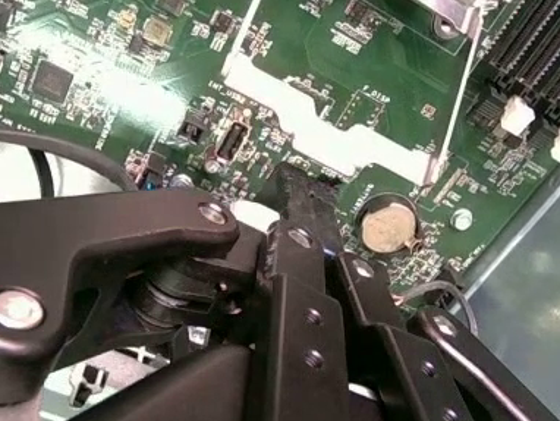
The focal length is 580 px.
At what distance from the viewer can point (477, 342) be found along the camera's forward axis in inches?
4.90

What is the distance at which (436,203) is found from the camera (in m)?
0.210

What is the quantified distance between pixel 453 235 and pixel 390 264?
0.083 ft

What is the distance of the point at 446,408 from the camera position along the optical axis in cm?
8.9

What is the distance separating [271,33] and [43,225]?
11.5 centimetres

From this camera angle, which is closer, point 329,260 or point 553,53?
point 329,260

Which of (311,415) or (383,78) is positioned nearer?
(311,415)

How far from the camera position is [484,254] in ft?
0.724

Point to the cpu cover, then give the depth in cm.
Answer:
(330,128), 14.3 cm

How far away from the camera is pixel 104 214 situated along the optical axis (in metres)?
0.096

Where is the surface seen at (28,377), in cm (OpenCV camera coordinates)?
(-3.0, 2.0, 6.7)

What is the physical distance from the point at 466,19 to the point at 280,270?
0.337 ft

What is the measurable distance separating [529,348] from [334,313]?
5.80 inches

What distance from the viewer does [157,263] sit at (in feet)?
0.348

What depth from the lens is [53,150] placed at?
0.608ft

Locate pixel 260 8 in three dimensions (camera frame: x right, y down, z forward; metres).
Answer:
(-0.006, -0.061, 0.176)

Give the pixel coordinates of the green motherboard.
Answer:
[79,31]

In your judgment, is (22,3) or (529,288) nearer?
(22,3)

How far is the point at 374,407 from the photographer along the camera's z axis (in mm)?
94
